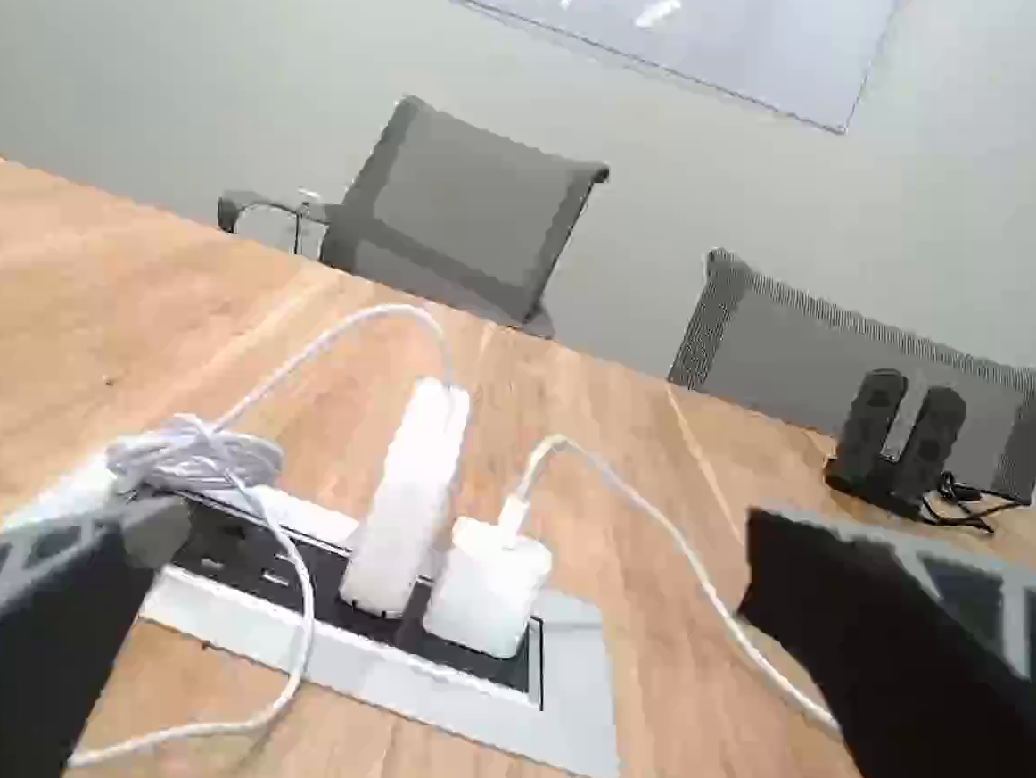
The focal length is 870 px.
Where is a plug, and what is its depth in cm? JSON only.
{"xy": [414, 496], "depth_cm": 32.5}
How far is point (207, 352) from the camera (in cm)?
55.5
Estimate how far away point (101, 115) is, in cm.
265.9
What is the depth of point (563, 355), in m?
0.88
